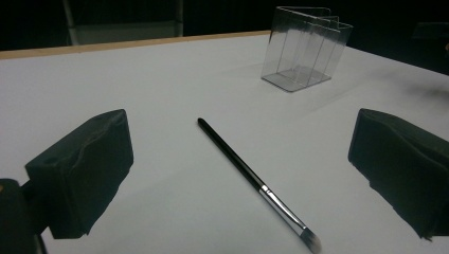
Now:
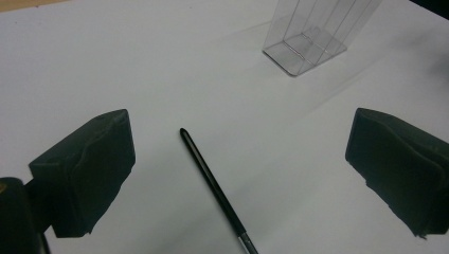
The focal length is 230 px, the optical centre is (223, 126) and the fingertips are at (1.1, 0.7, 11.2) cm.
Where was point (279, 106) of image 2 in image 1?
[281, 109]
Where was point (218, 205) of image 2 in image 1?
[236, 169]
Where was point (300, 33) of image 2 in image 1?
[290, 69]
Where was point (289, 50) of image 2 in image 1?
[283, 77]
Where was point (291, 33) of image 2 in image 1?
[283, 68]
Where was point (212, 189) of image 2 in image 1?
[230, 158]
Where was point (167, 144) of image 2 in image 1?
[187, 129]
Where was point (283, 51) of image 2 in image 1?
[278, 78]
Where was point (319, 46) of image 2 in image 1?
[306, 75]
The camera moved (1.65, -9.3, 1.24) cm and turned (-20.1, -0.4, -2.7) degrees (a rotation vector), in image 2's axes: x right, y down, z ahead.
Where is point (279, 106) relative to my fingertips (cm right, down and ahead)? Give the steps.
In image 1: (281, 109)
Lens distortion: small
Corrected for the turn = (281, 109) rotated by (20.1, 0.4, 2.7) degrees = (291, 25)
Disparity in y = 25 - 106 = -81 px
Pixels from centre = 25 - 126 = -101 px
Depth = (focal length * move down - pixels from centre * move ahead) / disparity = (230 * (-9.3) - (-101) * 1.24) / (-81) = (-2139 - (-125.24)) / (-81) = -2013.76 / (-81) = 24.9 cm
Right of the camera = (x - centre x) * depth / focal length = (279 - 223) * 24.9 / 230 = 6.1 cm
Down from the camera = (y - centre y) * depth / focal length = (106 - 126) * 24.9 / 230 = -2.2 cm
Offset = (right, down, depth) - fingertips = (6.1, -2.2, 24.9) - (1.1, 0.7, 11.2) = (5.0, -2.9, 13.7) cm
Would the fingertips close on that exact spot? no
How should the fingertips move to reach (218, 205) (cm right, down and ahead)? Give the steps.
In image 1: (236, 169)
Lens distortion: small
Corrected for the turn = (236, 169) rotated by (20.1, 0.4, 2.7) degrees = (237, 88)
Disparity in y = 88 - 205 = -117 px
Pixels from centre = 88 - 126 = -38 px
Depth = (focal length * move down - pixels from centre * move ahead) / disparity = (230 * (-9.3) - (-38) * 1.24) / (-117) = (-2139 - (-47.12)) / (-117) = -2091.88 / (-117) = 17.9 cm
Right of the camera = (x - centre x) * depth / focal length = (218 - 223) * 17.9 / 230 = -0.4 cm
Down from the camera = (y - centre y) * depth / focal length = (205 - 126) * 17.9 / 230 = 6.1 cm
Offset = (right, down, depth) - fingertips = (-0.4, 6.1, 17.9) - (1.1, 0.7, 11.2) = (-1.5, 5.4, 6.7) cm
Would the fingertips close on that exact spot? no
